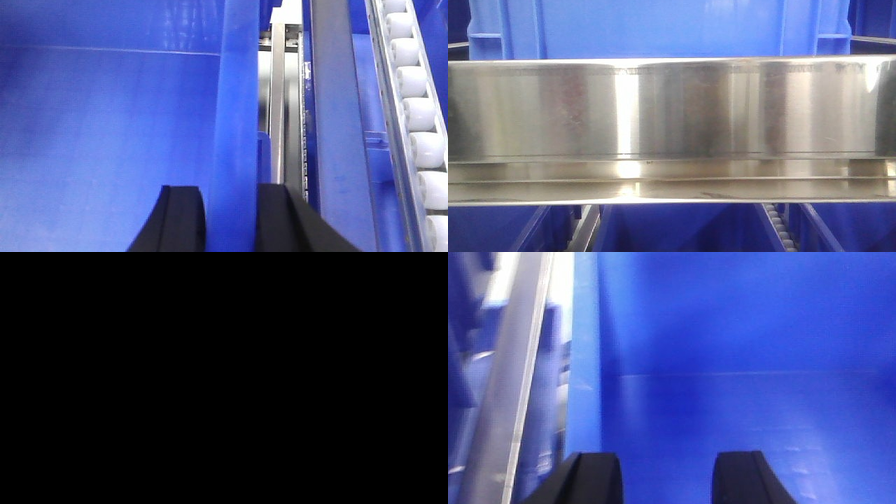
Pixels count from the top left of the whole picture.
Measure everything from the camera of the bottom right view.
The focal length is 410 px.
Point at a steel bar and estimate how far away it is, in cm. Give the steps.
Location: (514, 386)
Edge pixels: (495, 356), (535, 364)
Size in pixels = sqrt((535 - 495)^2 + (364 - 356)^2) = 41 px
True size ≈ 4.1 cm
Distance from the camera = focal length * true size / size in pixels = 410 * 4.1 / 41 = 41.0 cm
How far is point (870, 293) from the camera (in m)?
0.392
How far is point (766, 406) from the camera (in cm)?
43.0
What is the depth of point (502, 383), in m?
0.403
